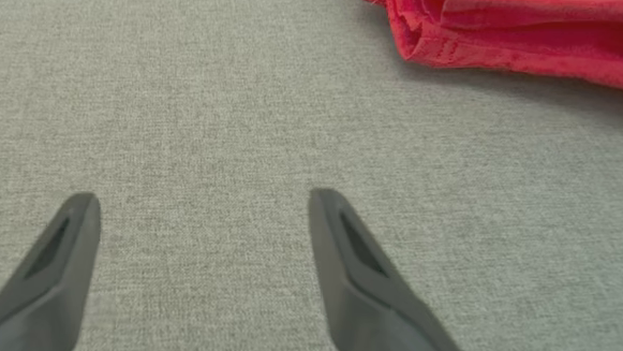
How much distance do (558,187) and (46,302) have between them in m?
0.200

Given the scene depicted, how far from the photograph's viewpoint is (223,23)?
0.900 ft

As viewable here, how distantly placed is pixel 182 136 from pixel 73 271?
0.133 metres

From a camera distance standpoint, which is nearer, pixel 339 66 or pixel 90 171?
pixel 90 171

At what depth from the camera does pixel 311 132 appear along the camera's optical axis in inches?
8.76

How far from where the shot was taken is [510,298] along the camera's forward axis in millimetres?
187

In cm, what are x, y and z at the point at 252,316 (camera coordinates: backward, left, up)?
(-16.5, 1.8, -4.4)

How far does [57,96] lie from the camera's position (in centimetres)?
21.3

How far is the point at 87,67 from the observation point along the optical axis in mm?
230

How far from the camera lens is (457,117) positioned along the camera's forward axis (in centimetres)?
24.4

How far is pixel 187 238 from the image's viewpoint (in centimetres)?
17.8

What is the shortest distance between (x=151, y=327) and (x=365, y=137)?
0.116 meters

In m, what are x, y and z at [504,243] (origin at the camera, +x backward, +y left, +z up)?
(-0.202, -0.064, -0.023)

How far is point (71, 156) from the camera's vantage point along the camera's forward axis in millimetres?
191

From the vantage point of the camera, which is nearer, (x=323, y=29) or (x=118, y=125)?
(x=118, y=125)

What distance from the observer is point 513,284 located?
0.191m

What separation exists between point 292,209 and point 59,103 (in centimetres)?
11.0

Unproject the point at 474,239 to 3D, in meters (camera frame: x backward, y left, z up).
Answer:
(-0.200, -0.054, -0.022)

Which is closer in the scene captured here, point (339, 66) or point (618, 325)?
point (618, 325)

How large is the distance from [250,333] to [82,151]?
9.6cm

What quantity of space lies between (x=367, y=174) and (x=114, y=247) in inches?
3.87
